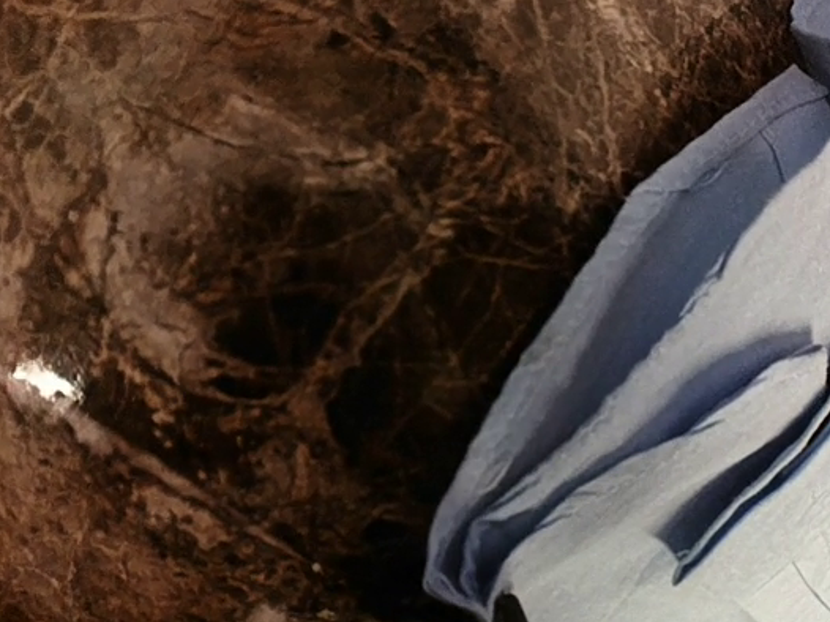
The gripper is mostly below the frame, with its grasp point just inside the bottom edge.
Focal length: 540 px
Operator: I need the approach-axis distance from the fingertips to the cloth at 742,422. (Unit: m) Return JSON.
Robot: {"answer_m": 0.014}
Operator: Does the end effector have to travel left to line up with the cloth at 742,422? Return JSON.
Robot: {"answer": false}
